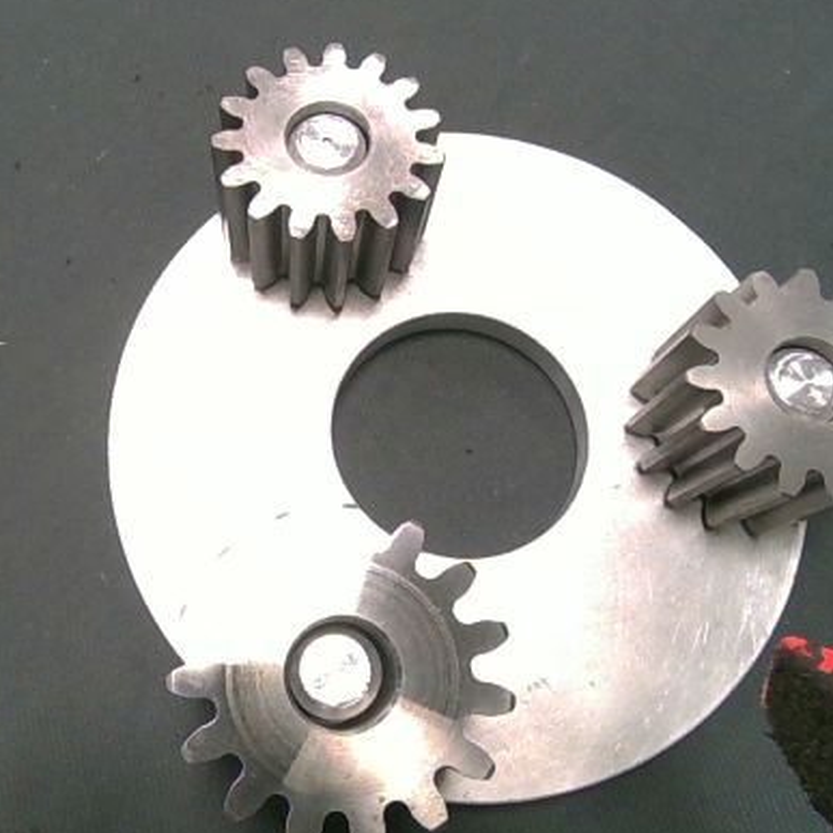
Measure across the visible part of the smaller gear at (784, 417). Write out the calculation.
Actual size ≈ 4.1 cm
Opposite edges: (738, 286), (818, 512)
Apparent size = √((818 - 738)² + (512 - 286)²) = 240 px
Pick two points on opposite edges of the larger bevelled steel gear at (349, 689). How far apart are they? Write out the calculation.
Actual size ≈ 4.3 cm
Opposite edges: (224, 596), (465, 776)
Apparent size = √((465 - 224)² + (776 - 596)²) = 301 px
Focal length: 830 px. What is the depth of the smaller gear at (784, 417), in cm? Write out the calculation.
Distance = focal length · actual size / apparent size = 830 · 4.1 / 240 = 14.2 cm
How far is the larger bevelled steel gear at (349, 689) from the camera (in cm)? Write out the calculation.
Distance = focal length · actual size / apparent size = 830 · 4.3 / 301 = 11.9 cm
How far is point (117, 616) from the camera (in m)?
0.159
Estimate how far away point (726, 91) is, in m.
0.190
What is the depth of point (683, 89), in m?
0.190
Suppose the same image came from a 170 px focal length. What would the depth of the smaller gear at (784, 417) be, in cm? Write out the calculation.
Distance = focal length · actual size / apparent size = 170 · 4.1 / 240 = 2.9 cm
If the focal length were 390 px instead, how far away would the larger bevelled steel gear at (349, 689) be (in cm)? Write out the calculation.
Distance = focal length · actual size / apparent size = 390 · 4.3 / 301 = 5.6 cm
